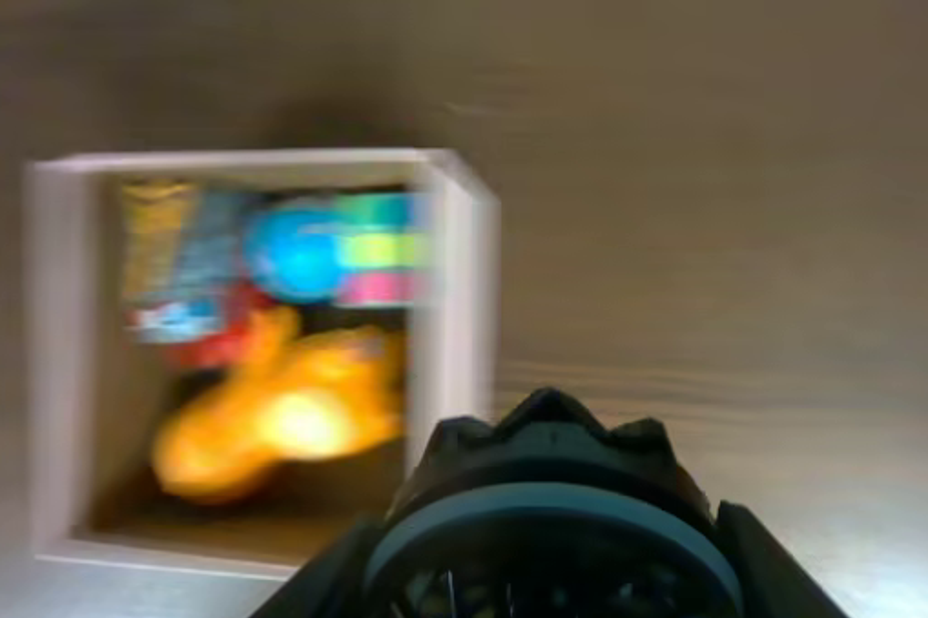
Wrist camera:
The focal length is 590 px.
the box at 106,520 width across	18.8 cm
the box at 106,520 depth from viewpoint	30.5 cm
